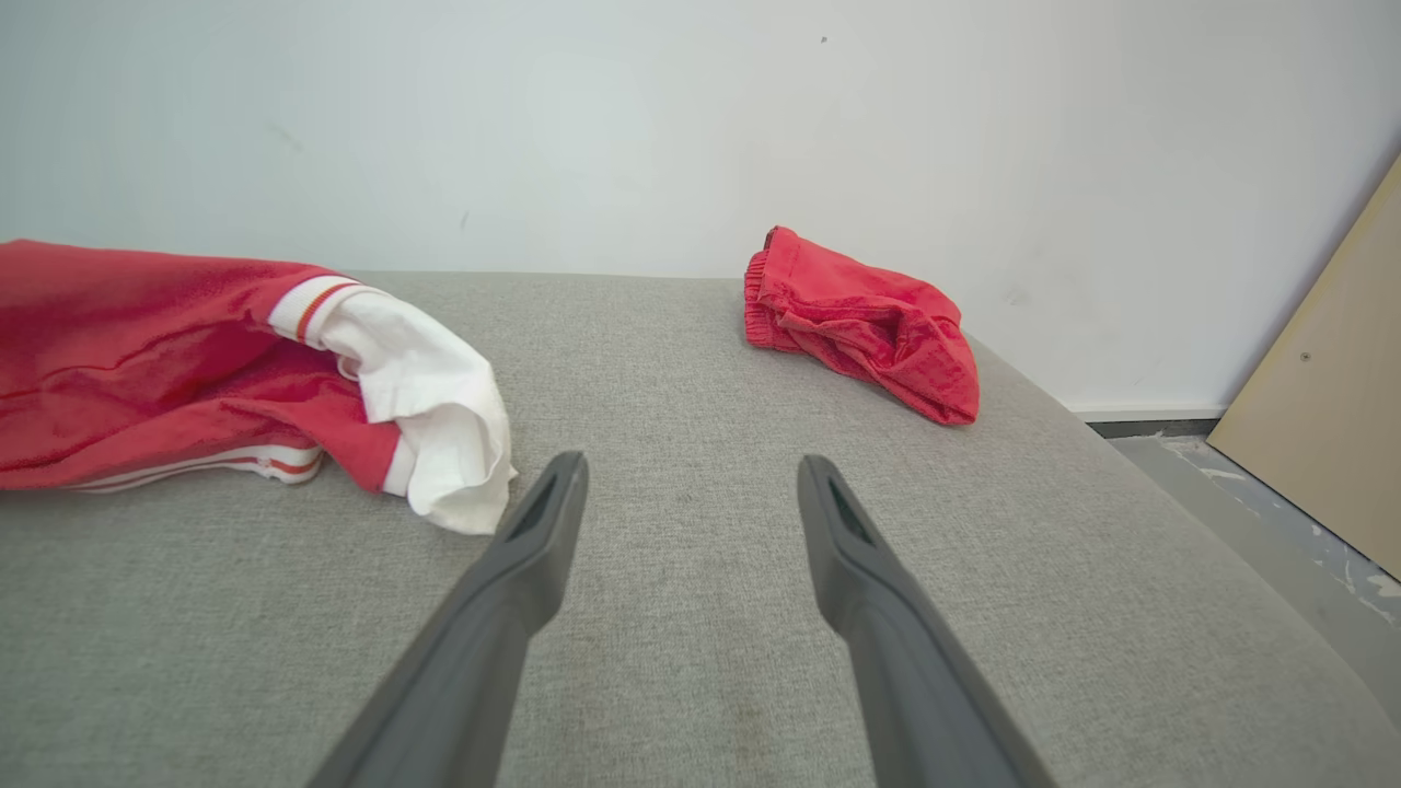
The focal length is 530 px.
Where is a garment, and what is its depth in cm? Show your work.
Location: (172, 375)
Edge pixels: (246, 468), (265, 261)
Span in pixels = sqrt((265 - 246)**2 + (468 - 261)**2) = 208 px
True span ~ 8.1 cm
Depth = focal length * true span / span in pixels = 530 * 8.1 / 208 = 20.6 cm
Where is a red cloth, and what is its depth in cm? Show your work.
Location: (838, 310)
Edge pixels: (746, 275), (975, 370)
Span in pixels = sqrt((975 - 746)**2 + (370 - 275)**2) = 248 px
True span ~ 15.0 cm
Depth = focal length * true span / span in pixels = 530 * 15.0 / 248 = 32.1 cm
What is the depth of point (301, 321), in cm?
18.9
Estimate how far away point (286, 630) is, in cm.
16.7
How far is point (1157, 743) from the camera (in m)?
0.17
